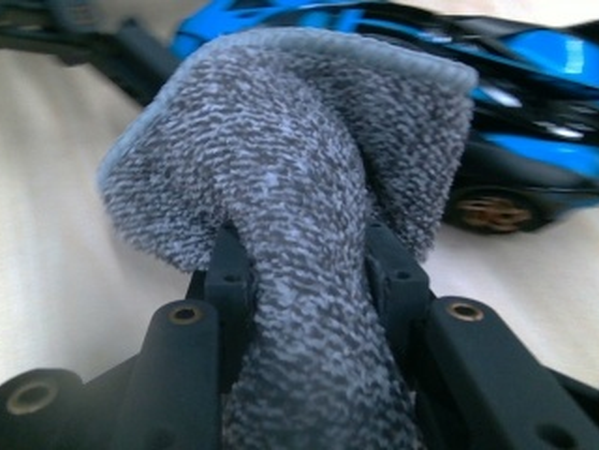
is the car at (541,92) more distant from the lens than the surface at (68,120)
no
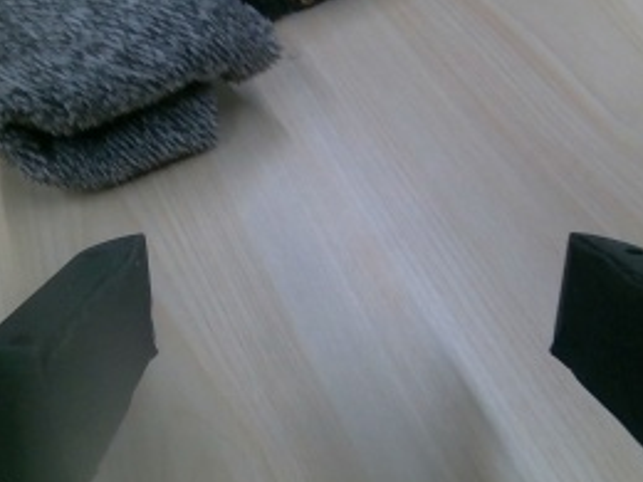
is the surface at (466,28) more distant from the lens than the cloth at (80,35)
yes
